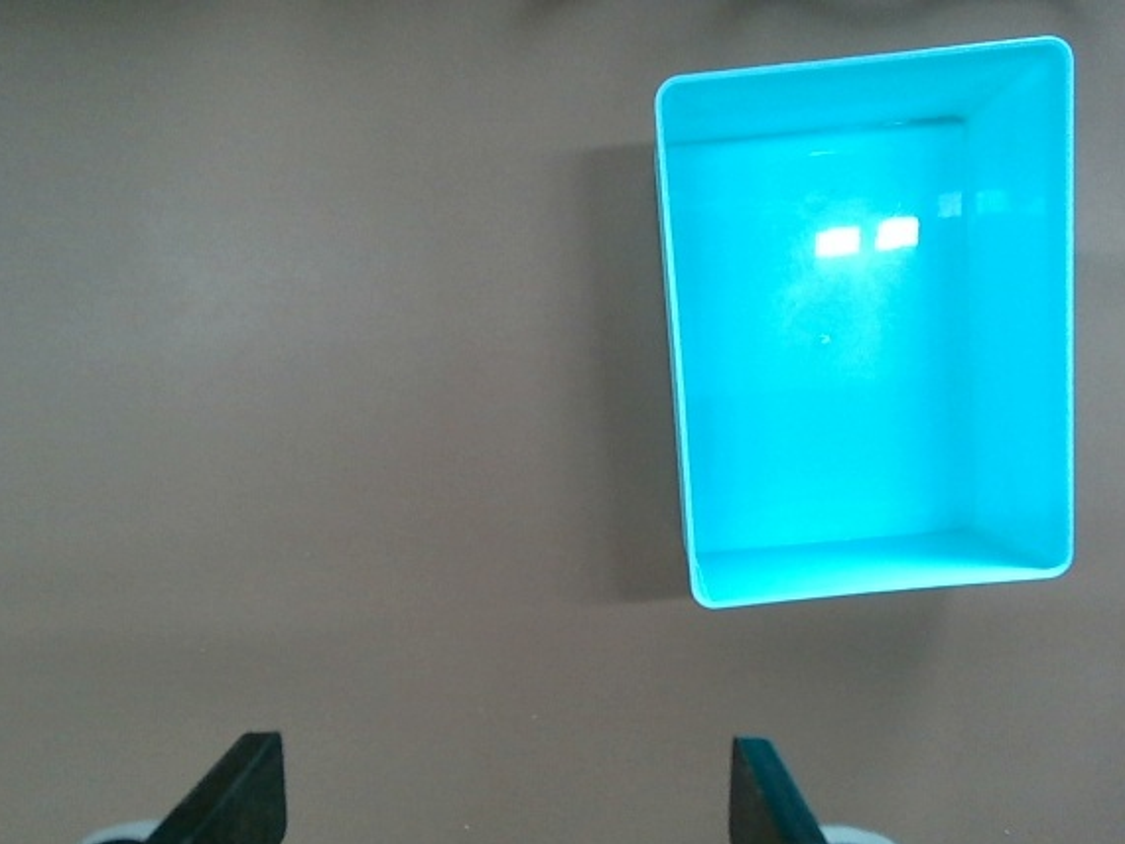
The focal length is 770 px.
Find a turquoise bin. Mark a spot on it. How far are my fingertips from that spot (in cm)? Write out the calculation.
Where the fingertips would meet: at (514, 754), depth ≈ 16.4 cm
Turquoise bin: at (867, 211), depth ≈ 54.4 cm
Ahead = object depth - fingertip depth = 54.4 - 16.4 = 38.0 cm
Right of the fingertips ≈ 22.8 cm
Down from the fingertips ≈ -24.9 cm
Straight-line distance = √(ahead² + right² + down²) = √(38.0² + 22.8² + (-24.9)²) = 50.8 cm
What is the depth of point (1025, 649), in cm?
58.6
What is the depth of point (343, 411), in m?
0.57
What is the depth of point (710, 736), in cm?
60.1
